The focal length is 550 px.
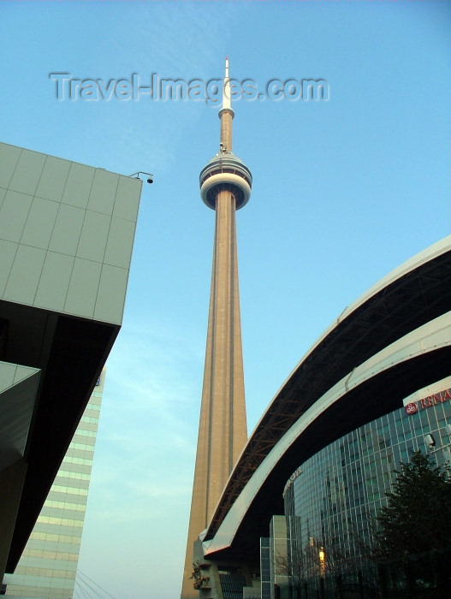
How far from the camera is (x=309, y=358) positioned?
1922 inches

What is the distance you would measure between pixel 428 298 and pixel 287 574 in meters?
27.7

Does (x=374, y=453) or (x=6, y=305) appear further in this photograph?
(x=374, y=453)

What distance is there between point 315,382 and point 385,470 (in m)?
16.2

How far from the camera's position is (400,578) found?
23484 mm

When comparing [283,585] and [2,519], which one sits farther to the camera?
[283,585]

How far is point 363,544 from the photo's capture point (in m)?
34.8

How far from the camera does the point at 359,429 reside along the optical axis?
134 feet

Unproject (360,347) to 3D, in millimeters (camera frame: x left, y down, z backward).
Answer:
(-12082, 4320, -48906)

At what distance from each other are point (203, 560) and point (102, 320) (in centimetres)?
6402

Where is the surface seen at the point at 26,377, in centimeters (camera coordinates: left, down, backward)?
(592, 232, -1625)

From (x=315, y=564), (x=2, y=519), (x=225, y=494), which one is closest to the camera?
(x=2, y=519)

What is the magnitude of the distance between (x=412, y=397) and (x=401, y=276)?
8.70 metres

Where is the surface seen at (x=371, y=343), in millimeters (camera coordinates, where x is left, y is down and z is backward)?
(-12850, 3870, -48062)

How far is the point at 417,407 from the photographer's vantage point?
3484 centimetres

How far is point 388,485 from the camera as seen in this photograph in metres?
36.8

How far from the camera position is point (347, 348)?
4838 cm

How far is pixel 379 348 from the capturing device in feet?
160

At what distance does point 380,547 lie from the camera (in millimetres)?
30828

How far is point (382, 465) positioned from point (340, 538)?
758cm

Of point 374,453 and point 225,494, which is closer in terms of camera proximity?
point 374,453

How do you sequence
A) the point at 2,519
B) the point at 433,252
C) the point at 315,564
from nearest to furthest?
the point at 2,519, the point at 433,252, the point at 315,564

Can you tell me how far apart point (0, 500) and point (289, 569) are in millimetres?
32800
